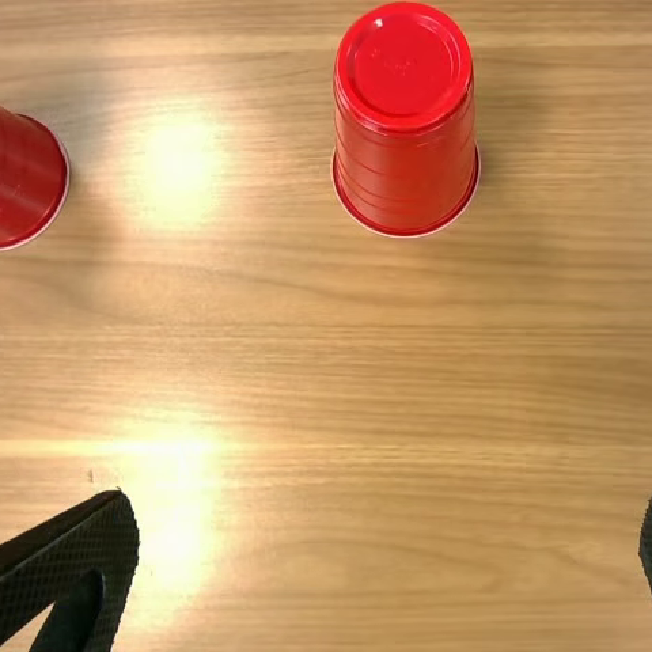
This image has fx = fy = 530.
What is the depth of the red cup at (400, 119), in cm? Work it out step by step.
True span ≈ 6.7 cm
Edge pixels: (336, 119), (473, 119)
Span in pixels = 473 - 336 = 137 px
Depth = focal length × true span / span in pixels = 530 × 6.7 / 137 = 25.9 cm
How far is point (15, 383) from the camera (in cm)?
34.4
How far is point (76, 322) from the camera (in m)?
0.346
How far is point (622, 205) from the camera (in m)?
0.338
